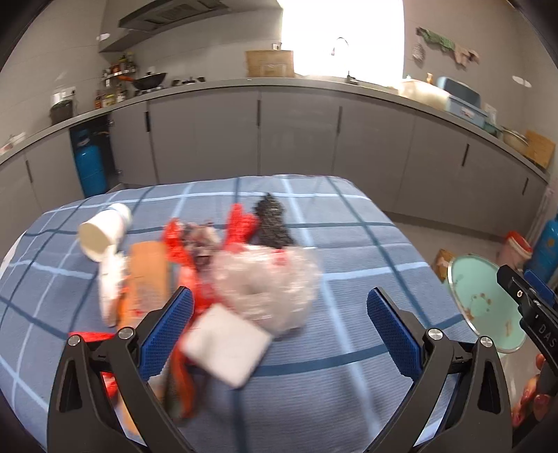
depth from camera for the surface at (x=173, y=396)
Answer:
around 11 cm
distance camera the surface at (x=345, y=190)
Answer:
around 45 cm
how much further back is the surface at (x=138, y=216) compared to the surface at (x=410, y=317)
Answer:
around 26 cm
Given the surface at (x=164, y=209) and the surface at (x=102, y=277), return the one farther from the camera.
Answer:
the surface at (x=164, y=209)
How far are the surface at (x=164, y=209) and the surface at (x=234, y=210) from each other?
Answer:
around 16 cm
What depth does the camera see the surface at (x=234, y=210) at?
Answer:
around 29 cm
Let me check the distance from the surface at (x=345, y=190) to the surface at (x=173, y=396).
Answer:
around 46 cm
